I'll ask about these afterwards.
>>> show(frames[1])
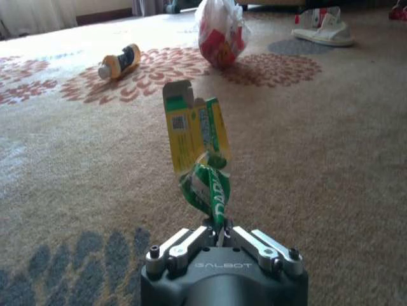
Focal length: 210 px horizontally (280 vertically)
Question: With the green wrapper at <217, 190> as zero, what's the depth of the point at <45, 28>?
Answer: around 229.5 centimeters

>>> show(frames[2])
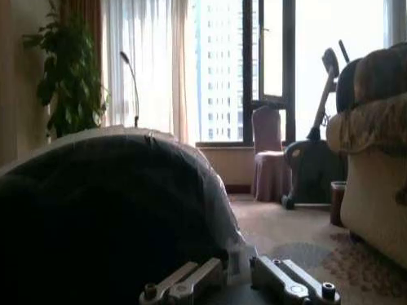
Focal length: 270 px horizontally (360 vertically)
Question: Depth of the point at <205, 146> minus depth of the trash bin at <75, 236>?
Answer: around 334.7 centimeters

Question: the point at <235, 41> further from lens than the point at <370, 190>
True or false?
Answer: true

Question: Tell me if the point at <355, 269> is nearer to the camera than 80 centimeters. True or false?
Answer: false

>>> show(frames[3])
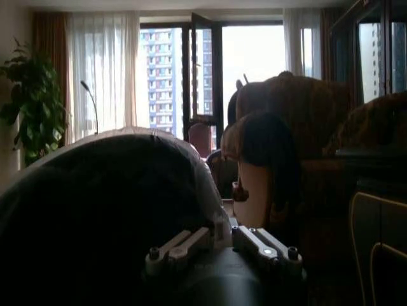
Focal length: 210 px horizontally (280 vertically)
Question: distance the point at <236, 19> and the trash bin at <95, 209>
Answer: around 404.4 centimeters

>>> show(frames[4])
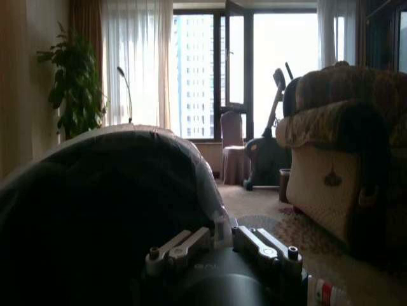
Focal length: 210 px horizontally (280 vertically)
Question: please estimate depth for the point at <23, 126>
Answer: around 257.1 centimeters

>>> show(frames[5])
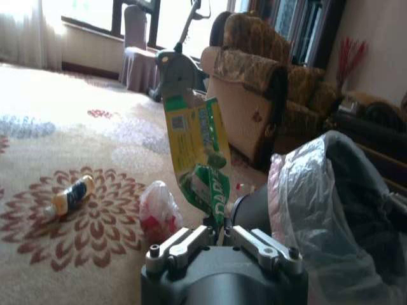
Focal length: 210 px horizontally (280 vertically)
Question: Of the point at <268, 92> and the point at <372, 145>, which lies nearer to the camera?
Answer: the point at <372, 145>

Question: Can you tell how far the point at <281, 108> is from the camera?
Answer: around 164.7 centimeters

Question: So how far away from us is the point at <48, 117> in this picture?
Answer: around 148.3 centimeters

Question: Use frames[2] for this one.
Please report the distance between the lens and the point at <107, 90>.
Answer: around 365.9 centimeters

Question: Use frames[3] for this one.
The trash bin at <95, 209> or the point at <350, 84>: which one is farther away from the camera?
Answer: the point at <350, 84>

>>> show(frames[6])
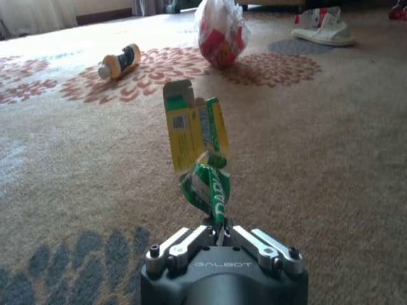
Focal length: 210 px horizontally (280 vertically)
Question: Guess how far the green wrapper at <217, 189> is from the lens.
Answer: around 18.3 centimeters

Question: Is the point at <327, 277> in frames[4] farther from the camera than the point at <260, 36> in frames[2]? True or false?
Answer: false

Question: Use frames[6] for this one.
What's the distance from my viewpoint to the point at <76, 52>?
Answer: around 119.4 centimeters

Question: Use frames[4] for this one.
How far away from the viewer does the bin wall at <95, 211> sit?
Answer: around 22.1 centimeters

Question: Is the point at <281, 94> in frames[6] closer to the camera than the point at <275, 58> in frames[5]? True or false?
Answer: true

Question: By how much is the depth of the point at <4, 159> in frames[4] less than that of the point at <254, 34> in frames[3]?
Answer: 122.5 centimeters

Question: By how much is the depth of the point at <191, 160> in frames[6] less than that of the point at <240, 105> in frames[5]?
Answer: 157.3 centimeters

